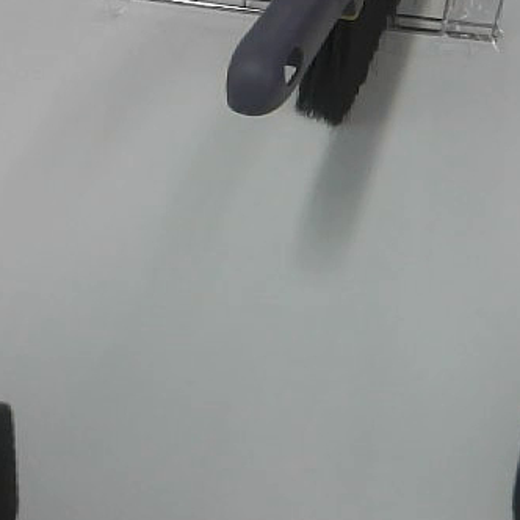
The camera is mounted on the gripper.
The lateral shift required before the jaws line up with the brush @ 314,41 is 1 inch to the right.
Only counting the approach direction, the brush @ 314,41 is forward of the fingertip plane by 10 inches.
